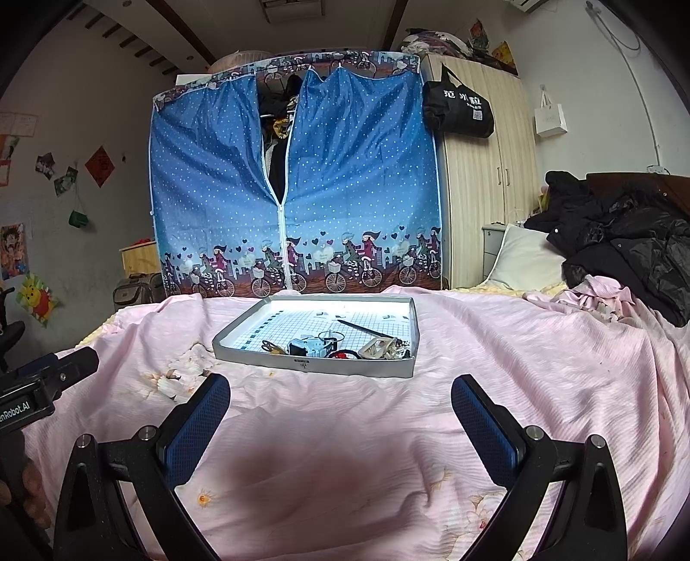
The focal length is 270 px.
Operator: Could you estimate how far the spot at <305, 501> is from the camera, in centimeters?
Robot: Roughly 16.2 cm.
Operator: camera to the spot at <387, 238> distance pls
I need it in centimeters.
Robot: Around 118.6 cm.
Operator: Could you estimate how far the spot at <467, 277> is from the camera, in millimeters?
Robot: Approximately 1328 mm.
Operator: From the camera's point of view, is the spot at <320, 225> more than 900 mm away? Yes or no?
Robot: yes
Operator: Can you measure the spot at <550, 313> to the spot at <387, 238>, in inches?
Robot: ~34.3 in
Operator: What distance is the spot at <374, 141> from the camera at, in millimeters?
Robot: I'd estimate 1076 mm.
